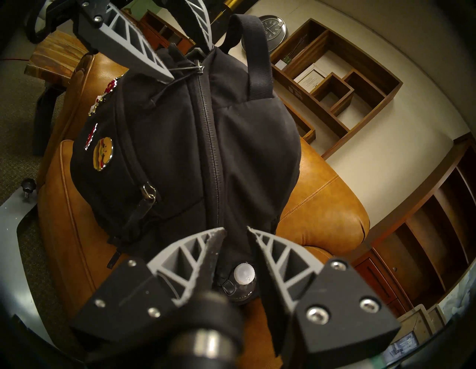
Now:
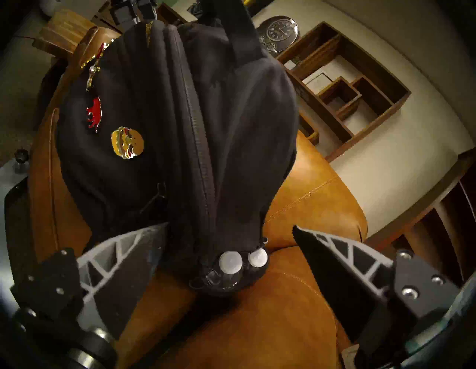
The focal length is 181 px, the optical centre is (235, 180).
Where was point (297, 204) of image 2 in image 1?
[301, 206]
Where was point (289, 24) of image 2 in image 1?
[277, 22]
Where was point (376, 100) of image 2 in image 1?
[368, 93]
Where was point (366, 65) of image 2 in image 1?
[356, 59]
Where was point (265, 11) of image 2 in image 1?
[252, 11]
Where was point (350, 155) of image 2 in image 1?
[347, 149]
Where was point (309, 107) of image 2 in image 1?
[303, 104]
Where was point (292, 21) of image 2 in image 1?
[279, 19]
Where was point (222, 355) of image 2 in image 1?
[252, 355]
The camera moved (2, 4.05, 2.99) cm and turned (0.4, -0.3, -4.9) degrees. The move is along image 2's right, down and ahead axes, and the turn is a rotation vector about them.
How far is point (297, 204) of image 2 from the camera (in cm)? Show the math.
In image 1: (301, 206)
Lens distortion: small
Without the rotation = (301, 206) rotated by (-0.4, 0.3, 4.9) degrees = (300, 213)
Disparity in y = 213 - 204 = 9 px, too small to triangulate
Depth by eye ≈ 68.2 cm
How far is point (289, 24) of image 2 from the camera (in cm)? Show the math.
In image 1: (277, 22)
Lens distortion: too large to triangulate
Depth by eye ≈ 189.8 cm
